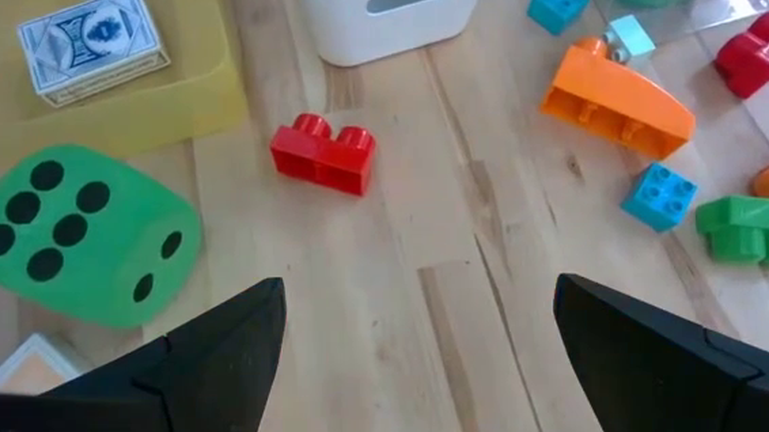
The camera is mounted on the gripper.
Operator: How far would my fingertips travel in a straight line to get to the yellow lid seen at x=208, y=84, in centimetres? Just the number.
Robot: 22.2
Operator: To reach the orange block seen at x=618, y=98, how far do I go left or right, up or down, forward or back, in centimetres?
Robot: 14.2 right, 3.2 up and 20.9 forward
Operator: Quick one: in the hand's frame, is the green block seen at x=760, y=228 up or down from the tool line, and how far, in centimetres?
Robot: 4.0 down
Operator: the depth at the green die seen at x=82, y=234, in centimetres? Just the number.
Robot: 21.4
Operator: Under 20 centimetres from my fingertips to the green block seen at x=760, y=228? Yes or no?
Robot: no
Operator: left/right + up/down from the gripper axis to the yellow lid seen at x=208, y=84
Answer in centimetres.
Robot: 11.9 left and 4.2 up
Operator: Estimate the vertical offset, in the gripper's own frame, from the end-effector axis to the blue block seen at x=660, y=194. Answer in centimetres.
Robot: 2.5 down
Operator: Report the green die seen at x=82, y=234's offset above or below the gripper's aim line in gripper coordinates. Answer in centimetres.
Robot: 2.3 down
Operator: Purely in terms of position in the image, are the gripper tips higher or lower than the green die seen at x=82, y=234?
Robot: lower
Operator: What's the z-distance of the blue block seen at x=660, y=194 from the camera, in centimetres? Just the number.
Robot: 28.2
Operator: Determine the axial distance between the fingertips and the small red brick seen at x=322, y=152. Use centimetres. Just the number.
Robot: 18.1
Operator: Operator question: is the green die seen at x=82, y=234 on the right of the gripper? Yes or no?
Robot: no
